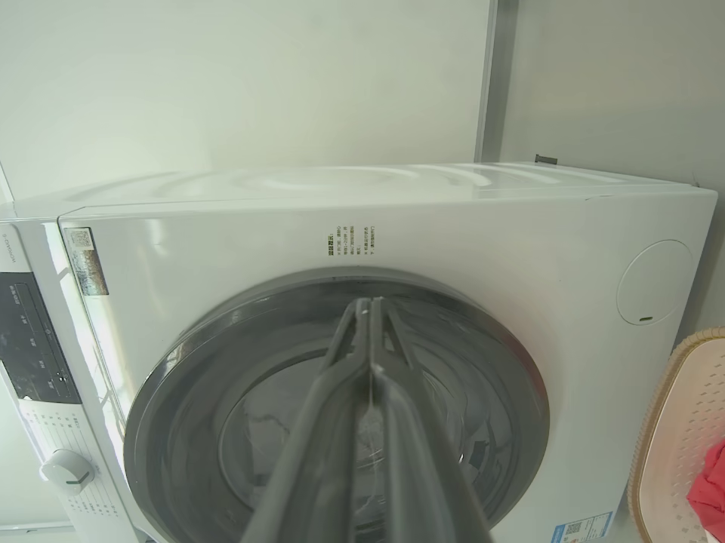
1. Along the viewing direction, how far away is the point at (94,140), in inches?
32 inches
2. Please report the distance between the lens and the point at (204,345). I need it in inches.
14 inches
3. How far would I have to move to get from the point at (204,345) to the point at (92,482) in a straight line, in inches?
13 inches
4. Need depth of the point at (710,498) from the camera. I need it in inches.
13 inches
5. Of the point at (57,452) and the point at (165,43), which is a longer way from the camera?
The point at (165,43)
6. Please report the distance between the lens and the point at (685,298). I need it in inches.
16 inches
